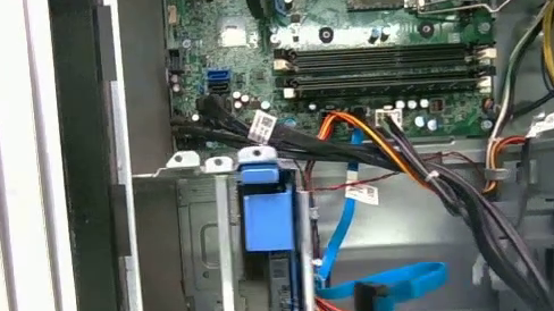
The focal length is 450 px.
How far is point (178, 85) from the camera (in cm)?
33.1
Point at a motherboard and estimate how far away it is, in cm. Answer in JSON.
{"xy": [293, 26], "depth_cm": 33.7}
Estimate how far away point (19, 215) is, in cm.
37.1
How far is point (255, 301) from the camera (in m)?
0.216
